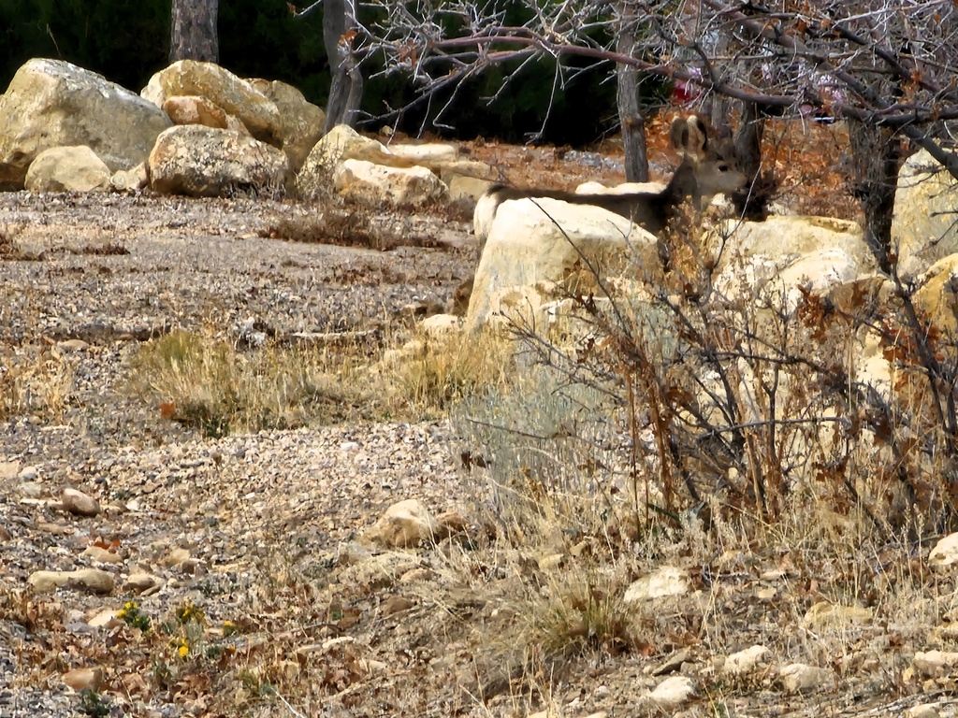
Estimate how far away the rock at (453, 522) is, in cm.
2100.0
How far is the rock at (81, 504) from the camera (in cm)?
2010.0
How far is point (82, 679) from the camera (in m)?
15.570
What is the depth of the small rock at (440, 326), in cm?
2740.0
